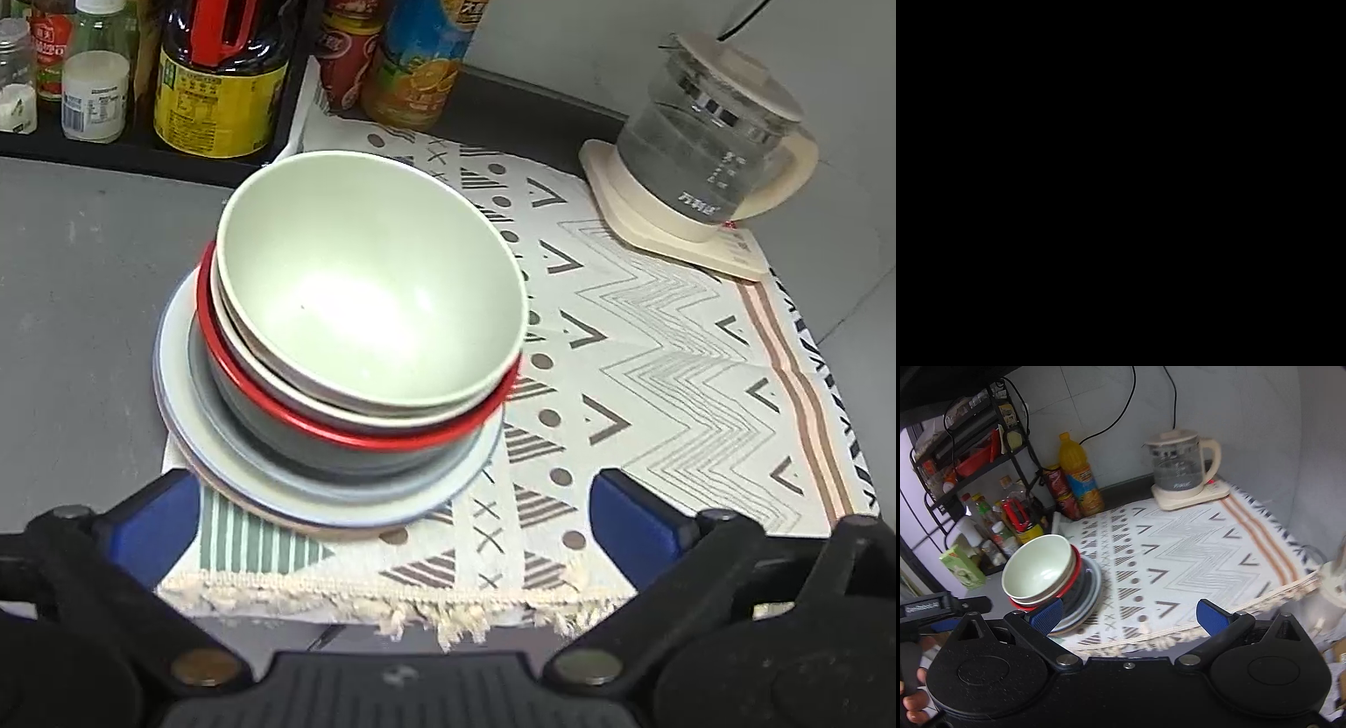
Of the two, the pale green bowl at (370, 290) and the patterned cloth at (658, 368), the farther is the patterned cloth.
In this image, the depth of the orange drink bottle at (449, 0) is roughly 19.0 inches.
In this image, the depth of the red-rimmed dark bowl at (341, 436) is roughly 10.3 inches.
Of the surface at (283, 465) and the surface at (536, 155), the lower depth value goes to the surface at (283, 465).
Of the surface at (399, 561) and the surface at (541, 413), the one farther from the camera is the surface at (541, 413).
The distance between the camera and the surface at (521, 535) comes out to 15.0 inches.
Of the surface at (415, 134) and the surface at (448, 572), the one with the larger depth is the surface at (415, 134).
